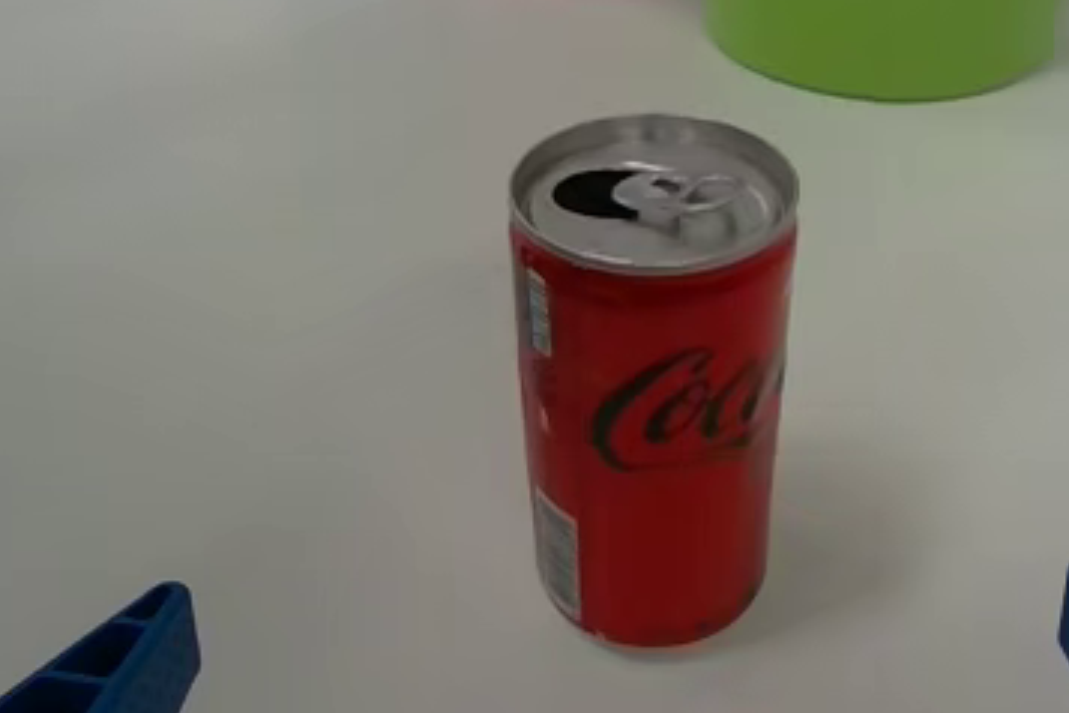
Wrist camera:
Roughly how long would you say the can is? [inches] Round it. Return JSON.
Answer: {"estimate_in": 4}
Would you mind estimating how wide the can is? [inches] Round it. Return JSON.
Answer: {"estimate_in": 2}
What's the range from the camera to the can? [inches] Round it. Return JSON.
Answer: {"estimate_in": 8}
